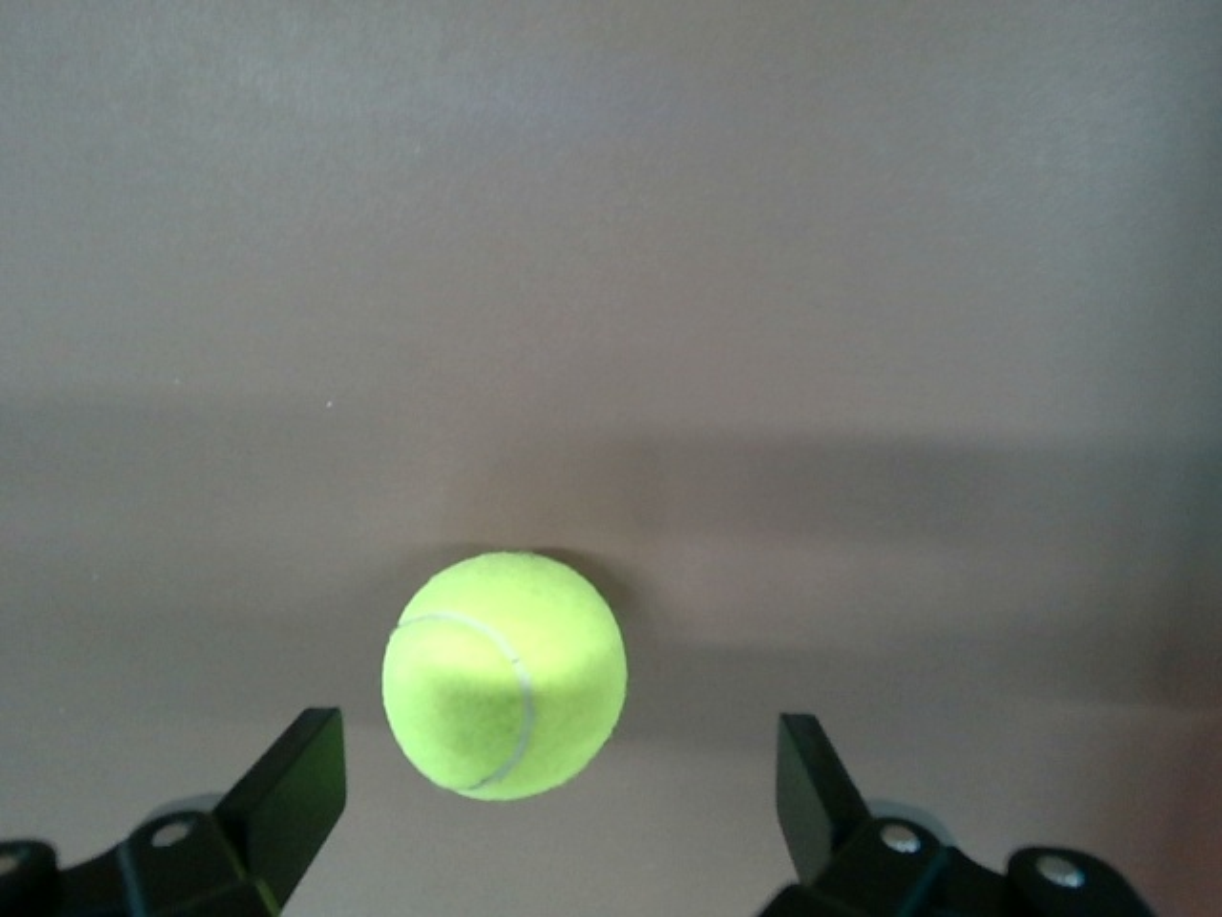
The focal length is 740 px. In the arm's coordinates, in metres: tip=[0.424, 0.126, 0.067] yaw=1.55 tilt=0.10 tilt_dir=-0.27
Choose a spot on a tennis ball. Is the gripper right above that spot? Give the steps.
Tennis ball: at (503, 667)
Spot straight below the gripper: (571, 697)
Gap right in the picture ≈ -0.015 m
Gap up in the picture ≈ 0.010 m
Picture right, in the arm's axes = (cos(yaw), sin(yaw)) = (cos(1.55), sin(1.55)) = (0.021, 1.000)
Picture up, in the arm's axes = (-sin(yaw), cos(yaw)) = (-1.000, 0.021)
Move = gap right × picture right + gap up × picture up = -0.015 × (0.021, 1.000) + 0.010 × (-1.000, 0.021) = (-0.010, -0.015) m
New position = tip + move = (0.424, 0.126) + (-0.010, -0.015) = (0.414, 0.111) m
Distance to move = √((-0.010)² + (-0.015)²) = 0.018 m
Lined up (within 0.02 m)? 0.018 < 0.02, so yes
